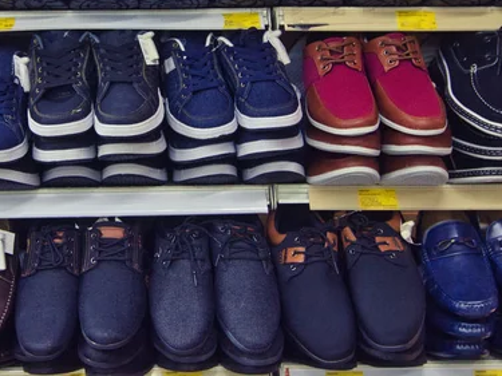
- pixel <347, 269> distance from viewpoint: 106.0 centimeters
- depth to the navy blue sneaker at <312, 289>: 101.8 centimeters
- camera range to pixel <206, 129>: 99.1 centimeters
